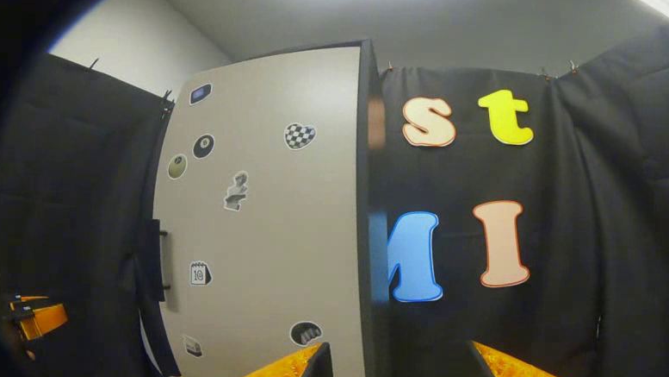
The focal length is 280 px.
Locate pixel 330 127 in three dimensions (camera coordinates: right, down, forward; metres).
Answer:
(-0.010, -0.117, 0.454)

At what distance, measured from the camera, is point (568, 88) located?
71.0 cm

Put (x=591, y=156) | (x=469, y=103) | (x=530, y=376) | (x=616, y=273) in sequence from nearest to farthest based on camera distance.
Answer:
(x=530, y=376) → (x=616, y=273) → (x=591, y=156) → (x=469, y=103)

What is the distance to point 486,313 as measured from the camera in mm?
665

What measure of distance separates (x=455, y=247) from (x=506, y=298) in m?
0.26

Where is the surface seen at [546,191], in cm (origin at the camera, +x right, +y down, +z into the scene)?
(69.4, -1.9, 71.8)

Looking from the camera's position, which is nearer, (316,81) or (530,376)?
(530,376)

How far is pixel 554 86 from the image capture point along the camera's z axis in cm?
80.0

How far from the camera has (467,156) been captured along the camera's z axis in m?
0.87

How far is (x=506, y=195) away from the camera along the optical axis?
0.77 m

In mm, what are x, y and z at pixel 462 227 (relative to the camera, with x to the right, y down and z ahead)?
(404, 133, 790)

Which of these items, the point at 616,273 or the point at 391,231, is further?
the point at 391,231

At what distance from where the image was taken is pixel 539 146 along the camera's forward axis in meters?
0.78

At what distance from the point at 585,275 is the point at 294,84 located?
3.123ft

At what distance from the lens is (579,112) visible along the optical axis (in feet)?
2.14

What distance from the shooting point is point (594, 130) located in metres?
0.57

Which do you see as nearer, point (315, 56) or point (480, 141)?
point (315, 56)

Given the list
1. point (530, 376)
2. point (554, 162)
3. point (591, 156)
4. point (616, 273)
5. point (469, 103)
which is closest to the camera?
point (530, 376)

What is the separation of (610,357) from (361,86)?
97.7 cm

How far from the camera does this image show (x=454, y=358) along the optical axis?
0.64 m

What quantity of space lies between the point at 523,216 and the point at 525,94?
598 millimetres

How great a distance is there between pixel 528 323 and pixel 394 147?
0.83 m

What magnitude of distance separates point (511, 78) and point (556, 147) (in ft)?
1.39
